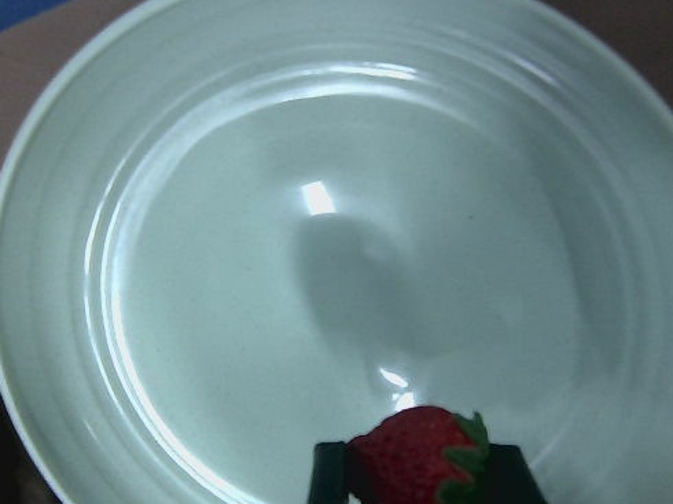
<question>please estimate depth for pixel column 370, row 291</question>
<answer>about 18 cm</answer>
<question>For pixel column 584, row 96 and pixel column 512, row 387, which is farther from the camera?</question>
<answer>pixel column 512, row 387</answer>
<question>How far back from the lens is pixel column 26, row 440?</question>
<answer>about 18 cm</answer>
